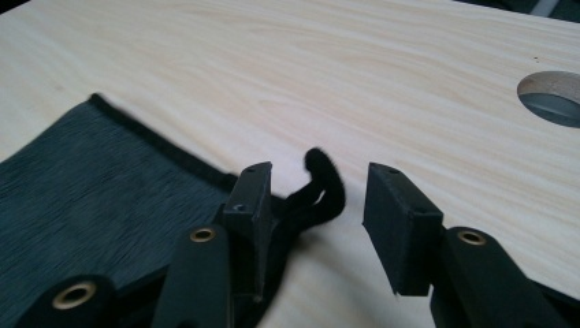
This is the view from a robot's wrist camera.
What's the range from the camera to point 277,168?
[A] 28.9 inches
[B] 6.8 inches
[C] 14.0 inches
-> B
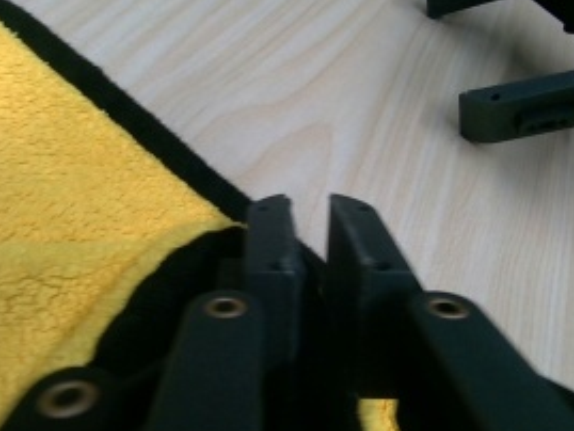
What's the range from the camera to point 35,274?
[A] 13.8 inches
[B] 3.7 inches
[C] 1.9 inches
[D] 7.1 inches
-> B
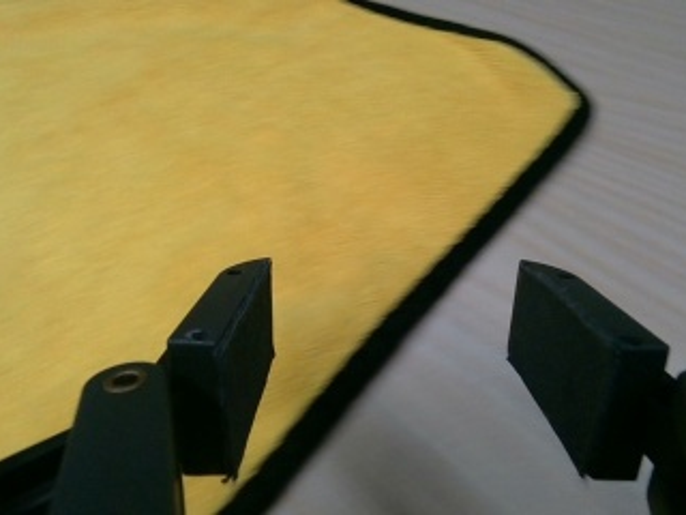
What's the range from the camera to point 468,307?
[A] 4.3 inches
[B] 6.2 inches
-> B
